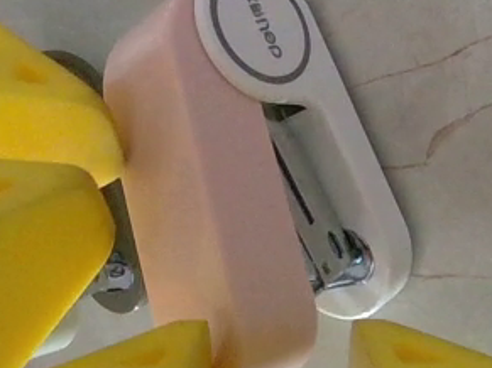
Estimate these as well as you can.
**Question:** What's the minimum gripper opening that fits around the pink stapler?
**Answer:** Approximately 4.2 centimetres

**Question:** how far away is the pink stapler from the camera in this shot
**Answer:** Approximately 9.8 centimetres

